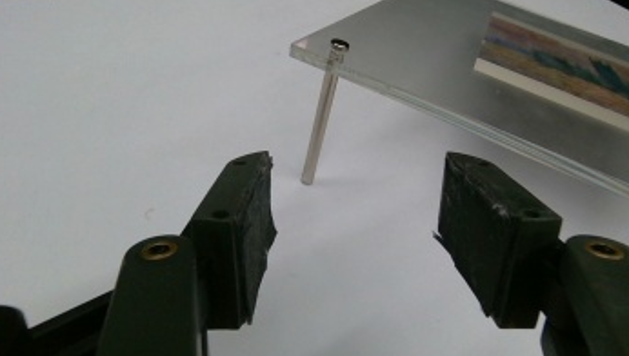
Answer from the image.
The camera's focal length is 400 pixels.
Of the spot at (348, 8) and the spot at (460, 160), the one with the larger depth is the spot at (348, 8).
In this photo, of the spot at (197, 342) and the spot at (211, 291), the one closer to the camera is the spot at (197, 342).
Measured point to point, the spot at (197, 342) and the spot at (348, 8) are 33.9 centimetres apart.
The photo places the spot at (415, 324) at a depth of 15.5 centimetres.
